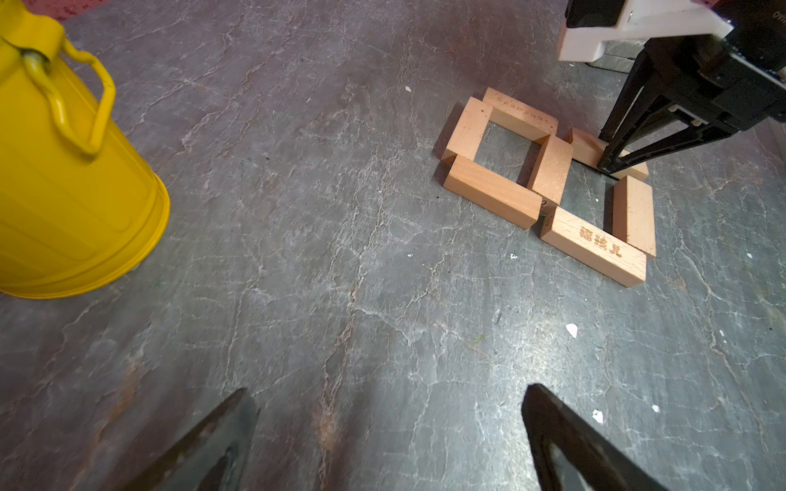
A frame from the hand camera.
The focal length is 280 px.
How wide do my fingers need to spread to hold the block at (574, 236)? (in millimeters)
29 millimeters.

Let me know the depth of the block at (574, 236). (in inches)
8.4 inches.

